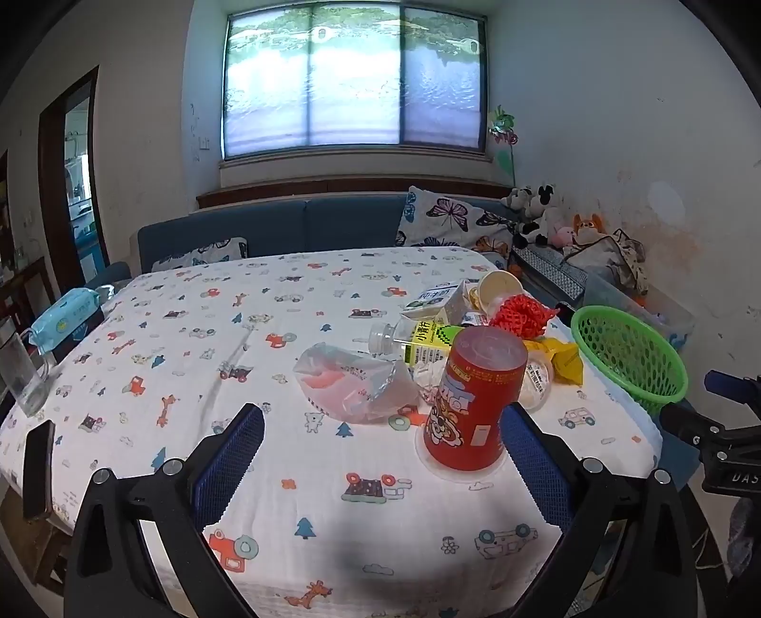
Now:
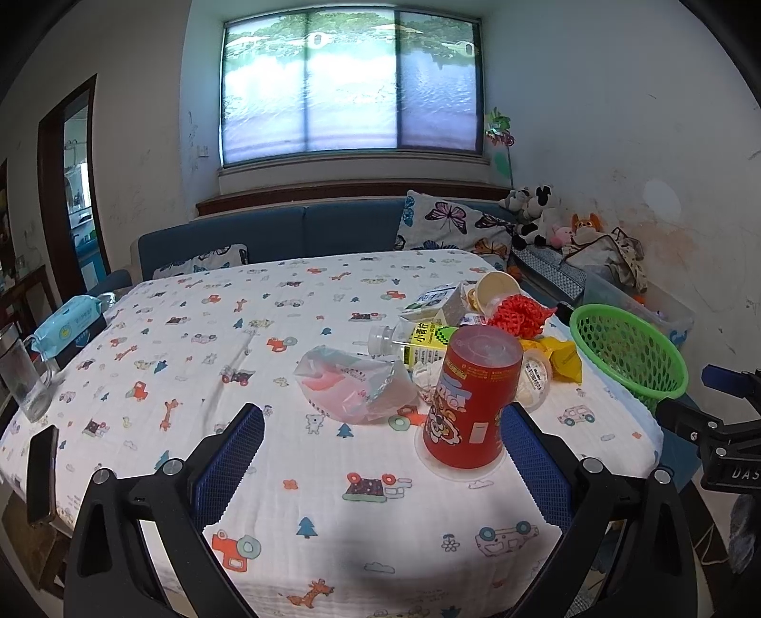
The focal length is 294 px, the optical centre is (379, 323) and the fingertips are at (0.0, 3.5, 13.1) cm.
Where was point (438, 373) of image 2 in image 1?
[440, 373]
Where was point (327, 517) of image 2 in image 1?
[326, 518]
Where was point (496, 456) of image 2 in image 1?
[497, 457]
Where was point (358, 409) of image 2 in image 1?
[358, 407]
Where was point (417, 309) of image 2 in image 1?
[418, 307]
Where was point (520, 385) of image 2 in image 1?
[522, 387]
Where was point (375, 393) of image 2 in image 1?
[376, 392]
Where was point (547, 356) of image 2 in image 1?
[549, 358]
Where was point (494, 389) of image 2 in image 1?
[498, 392]
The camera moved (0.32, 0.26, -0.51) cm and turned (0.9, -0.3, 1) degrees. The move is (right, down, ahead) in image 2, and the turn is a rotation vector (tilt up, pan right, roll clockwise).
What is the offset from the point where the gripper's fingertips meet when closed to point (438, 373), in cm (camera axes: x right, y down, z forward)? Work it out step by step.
In image 1: (440, 373)
Lens distortion: small
With the camera's turn undone = (440, 373) rotated by (-0.9, 0.3, -1) degrees = (443, 377)
Shift in x = 443 - 438 = 5 px, too small to triangulate
Depth ≈ 28.1 cm
Right of the camera ≈ 5.8 cm
Down from the camera ≈ 4.9 cm
From the fingertips = (right, down, depth) - fingertips = (5.8, 4.9, 28.1) - (0.0, 3.5, 13.1) = (5.8, 1.4, 15.0) cm
Between the fingers? no
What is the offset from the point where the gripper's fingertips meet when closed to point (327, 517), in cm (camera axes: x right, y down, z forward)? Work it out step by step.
In image 1: (326, 518)
Lens distortion: too large to triangulate
Depth ≈ 19.4 cm
Right of the camera ≈ -4.1 cm
Down from the camera ≈ 15.5 cm
From the fingertips = (right, down, depth) - fingertips = (-4.1, 15.5, 19.4) - (0.0, 3.5, 13.1) = (-4.1, 12.0, 6.3) cm
Between the fingers? no
